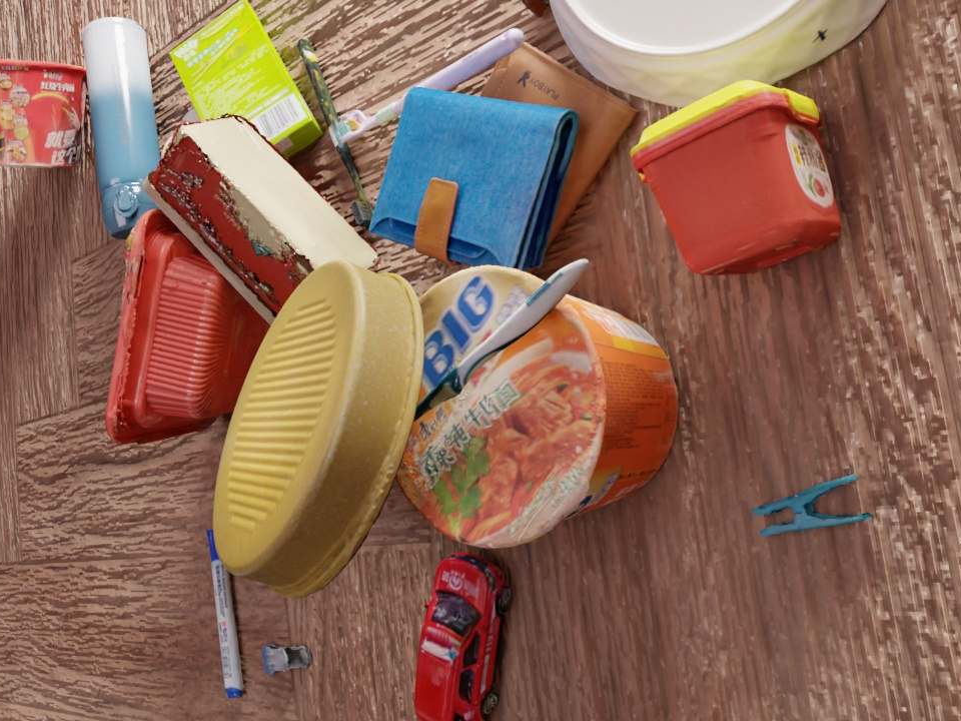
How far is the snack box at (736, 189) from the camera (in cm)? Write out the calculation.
Opposite edges: (654, 197), (820, 114)
True size across the view ≈ 9.3 cm
Apparent size = √((820 - 654)² + (197 - 114)²) = 186 px
Focal length ≈ 920 px
Depth = focal length × true size / apparent size = 920 × 9.3 / 186 = 46.0 cm
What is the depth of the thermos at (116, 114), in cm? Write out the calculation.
Opposite edges: (103, 18), (127, 236)
True size across the view ≈ 21.7 cm
Apparent size = √((127 - 103)² + (236 - 18)²) = 219 px
Depth = focal length × true size / apparent size = 920 × 21.7 / 219 = 91.2 cm
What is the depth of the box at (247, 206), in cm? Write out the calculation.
Opposite edges: (144, 184), (377, 262)
True size across the view ≈ 18.2 cm
Apparent size = √((377 - 144)² + (262 - 184)²) = 246 px
Depth = focal length × true size / apparent size = 920 × 18.2 / 246 = 68.1 cm
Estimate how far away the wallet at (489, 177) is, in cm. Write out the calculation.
Opposite edges: (497, 99), (452, 261)
True size across the view ≈ 10.7 cm
Apparent size = √((497 - 452)² + (261 - 99)²) = 168 px
Depth = focal length × true size / apparent size = 920 × 10.7 / 168 = 58.6 cm
